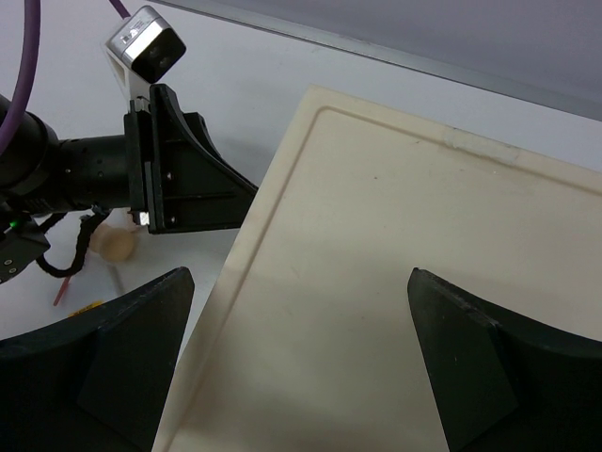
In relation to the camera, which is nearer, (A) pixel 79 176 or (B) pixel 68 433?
(B) pixel 68 433

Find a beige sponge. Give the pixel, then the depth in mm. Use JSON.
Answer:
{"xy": [118, 246], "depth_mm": 402}

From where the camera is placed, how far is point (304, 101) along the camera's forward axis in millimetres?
180

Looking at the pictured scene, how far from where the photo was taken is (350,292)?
0.506 ft

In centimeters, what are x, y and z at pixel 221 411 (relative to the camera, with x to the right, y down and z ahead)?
(-3.0, 7.3, 14.4)

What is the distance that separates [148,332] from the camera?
109 mm

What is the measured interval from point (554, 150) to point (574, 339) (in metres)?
0.415

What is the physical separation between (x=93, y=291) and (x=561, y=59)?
570 mm

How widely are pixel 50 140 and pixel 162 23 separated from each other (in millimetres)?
115

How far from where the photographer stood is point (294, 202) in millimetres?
167

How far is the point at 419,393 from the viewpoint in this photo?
141mm

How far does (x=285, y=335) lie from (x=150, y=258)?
0.306 m

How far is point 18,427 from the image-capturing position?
0.205 ft

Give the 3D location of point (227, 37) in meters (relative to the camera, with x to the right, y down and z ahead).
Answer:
(-0.093, -0.248, 0.488)

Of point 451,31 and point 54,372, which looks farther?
point 451,31

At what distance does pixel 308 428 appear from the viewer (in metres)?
0.141

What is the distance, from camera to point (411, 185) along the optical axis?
0.165 m

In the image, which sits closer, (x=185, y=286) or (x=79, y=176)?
(x=185, y=286)
